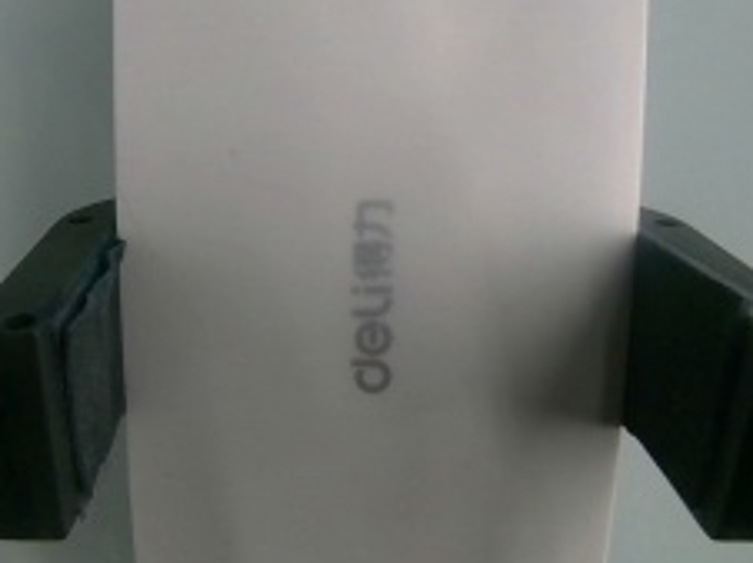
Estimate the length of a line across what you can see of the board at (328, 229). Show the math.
Actual span ≈ 6.2 cm
Opposite edges: (121, 229), (634, 229)
Apparent span = 634 - 121 = 513 px
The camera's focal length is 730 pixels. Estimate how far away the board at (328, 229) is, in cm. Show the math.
Depth = focal length * actual span / apparent span = 730 * 6.2 / 513 = 8.8 cm
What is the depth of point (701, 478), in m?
0.077
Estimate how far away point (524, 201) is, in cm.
8.7
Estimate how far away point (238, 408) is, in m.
0.090
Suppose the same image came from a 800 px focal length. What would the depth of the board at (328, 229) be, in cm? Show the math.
Depth = focal length * actual span / apparent span = 800 * 6.2 / 513 = 9.7 cm
